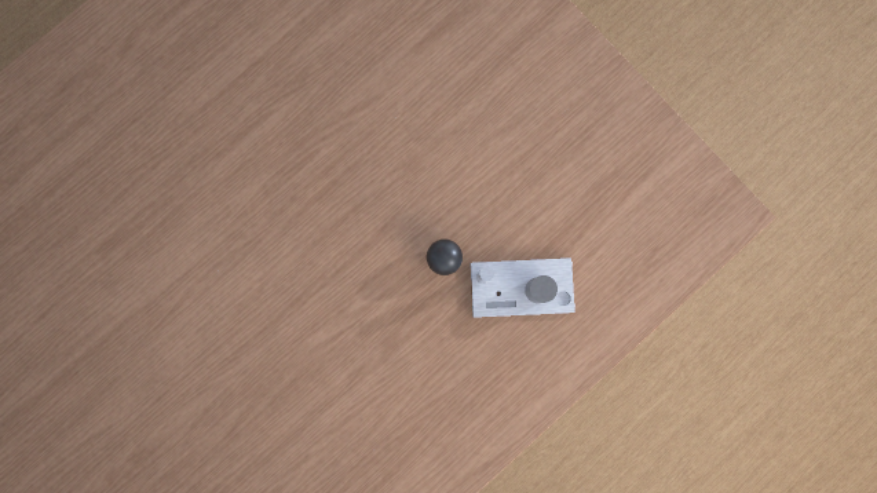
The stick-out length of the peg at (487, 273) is 6.9 centimetres.
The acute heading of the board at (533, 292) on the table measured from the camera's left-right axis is 3°.
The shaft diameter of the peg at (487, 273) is 2.1 centimetres.
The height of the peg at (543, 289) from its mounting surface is 4.3 centimetres.
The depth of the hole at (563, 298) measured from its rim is 0.6 centimetres.
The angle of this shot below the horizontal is 82°.
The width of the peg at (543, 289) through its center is 4.1 centimetres.
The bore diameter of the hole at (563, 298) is 2.3 centimetres.
